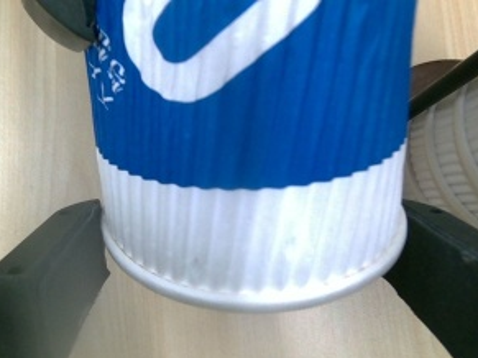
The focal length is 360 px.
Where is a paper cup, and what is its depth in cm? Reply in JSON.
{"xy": [248, 91], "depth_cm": 5.5}
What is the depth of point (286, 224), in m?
0.061
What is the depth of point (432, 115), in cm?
12.9
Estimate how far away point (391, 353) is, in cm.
16.2
